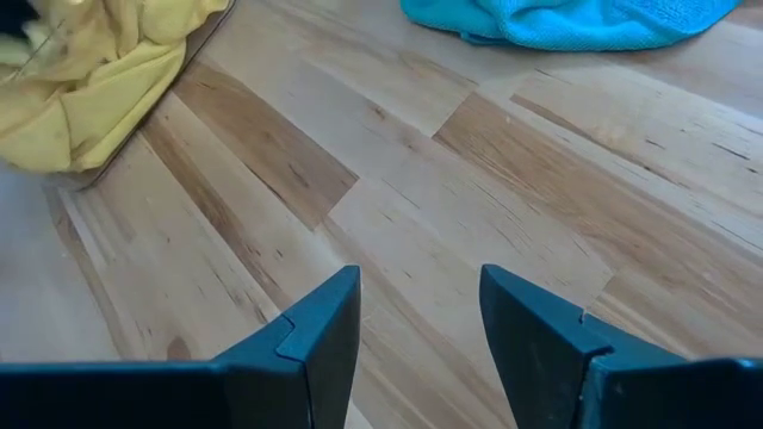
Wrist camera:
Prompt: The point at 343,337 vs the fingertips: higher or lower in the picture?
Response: Lower.

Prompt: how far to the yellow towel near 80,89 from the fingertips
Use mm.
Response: Approx. 300 mm.

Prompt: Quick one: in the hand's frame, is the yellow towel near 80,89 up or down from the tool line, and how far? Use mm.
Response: 43 mm up.

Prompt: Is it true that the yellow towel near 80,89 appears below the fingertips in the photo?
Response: No.

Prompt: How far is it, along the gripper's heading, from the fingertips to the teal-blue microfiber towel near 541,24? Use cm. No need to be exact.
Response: Approx. 14 cm.

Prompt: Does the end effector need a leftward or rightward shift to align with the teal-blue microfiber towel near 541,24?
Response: Right.

